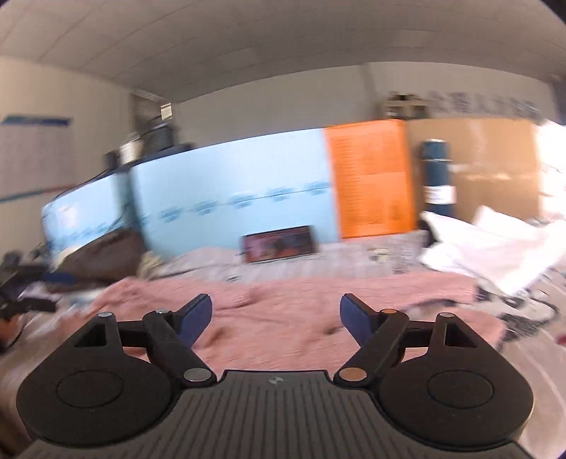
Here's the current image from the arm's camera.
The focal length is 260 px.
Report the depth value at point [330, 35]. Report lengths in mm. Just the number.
2509
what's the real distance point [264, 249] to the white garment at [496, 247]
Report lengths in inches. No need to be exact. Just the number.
18
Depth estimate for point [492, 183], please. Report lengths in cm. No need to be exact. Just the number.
49
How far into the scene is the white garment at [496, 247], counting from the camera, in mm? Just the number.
293
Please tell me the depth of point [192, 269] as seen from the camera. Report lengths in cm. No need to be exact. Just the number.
53
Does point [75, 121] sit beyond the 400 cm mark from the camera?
No.
